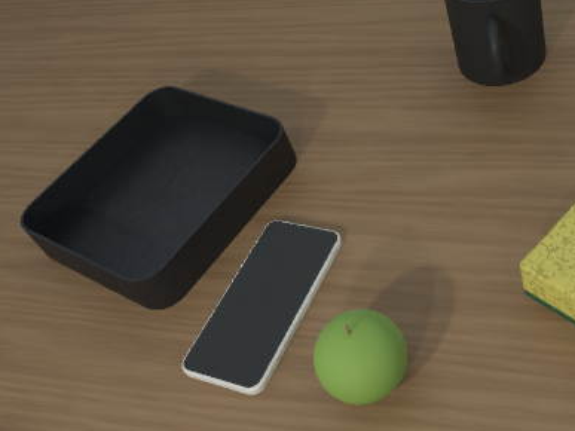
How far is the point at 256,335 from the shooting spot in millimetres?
604

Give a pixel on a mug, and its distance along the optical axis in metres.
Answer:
(495, 15), 0.645 metres

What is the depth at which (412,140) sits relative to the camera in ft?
2.285

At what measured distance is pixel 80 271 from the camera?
710 millimetres

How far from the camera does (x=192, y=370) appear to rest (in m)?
0.603

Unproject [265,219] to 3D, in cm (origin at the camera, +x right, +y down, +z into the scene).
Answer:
(-1.8, 0.3, 69.2)

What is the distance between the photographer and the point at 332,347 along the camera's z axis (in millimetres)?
517

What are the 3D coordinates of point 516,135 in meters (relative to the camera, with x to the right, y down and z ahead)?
(0.195, -0.068, 0.659)

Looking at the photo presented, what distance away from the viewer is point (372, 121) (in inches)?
28.73

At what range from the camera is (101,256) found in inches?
28.41

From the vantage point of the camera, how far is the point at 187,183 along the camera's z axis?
749 millimetres
